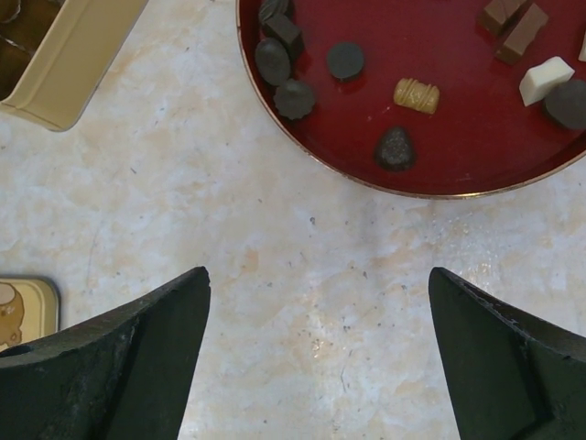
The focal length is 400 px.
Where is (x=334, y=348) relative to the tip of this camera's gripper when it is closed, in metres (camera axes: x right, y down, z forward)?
(0.021, 0.073, 0.141)

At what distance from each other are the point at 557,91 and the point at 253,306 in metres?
0.263

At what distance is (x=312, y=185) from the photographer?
305mm

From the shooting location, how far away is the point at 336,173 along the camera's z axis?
0.301m

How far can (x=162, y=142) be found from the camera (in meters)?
0.337

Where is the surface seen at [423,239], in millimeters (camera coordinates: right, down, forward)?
(96, 14, 282)

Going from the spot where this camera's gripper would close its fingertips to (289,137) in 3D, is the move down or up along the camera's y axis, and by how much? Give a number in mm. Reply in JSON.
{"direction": "up", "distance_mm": 79}

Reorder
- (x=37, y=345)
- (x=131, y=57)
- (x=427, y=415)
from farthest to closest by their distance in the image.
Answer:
(x=131, y=57) > (x=427, y=415) > (x=37, y=345)

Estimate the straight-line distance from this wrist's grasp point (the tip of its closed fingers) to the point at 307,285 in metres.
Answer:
0.153

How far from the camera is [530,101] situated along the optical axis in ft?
0.861

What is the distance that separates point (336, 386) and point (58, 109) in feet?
1.011

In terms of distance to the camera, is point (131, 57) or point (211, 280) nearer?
point (211, 280)

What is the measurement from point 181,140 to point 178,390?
24.9 cm

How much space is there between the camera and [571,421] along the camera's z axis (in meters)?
0.060

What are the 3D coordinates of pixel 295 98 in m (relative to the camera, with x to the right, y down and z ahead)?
(0.002, -0.088, 0.290)

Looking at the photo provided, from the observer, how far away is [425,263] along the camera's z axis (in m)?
0.280

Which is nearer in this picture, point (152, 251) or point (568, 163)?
point (568, 163)

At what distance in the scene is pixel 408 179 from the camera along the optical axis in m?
0.283

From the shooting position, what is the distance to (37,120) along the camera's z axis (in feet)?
1.104

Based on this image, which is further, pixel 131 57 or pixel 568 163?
pixel 131 57

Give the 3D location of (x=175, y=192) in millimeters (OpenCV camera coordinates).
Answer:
(-94, -22, 330)

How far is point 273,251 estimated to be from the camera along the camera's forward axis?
30.7cm

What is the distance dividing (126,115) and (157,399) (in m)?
0.296

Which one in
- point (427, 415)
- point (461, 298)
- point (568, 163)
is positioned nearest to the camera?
point (461, 298)

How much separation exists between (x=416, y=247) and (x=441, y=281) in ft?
0.515

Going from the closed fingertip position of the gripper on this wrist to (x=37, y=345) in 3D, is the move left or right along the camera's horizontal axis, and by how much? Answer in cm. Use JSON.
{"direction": "left", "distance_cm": 6.0}

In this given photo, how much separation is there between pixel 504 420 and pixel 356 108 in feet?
0.823
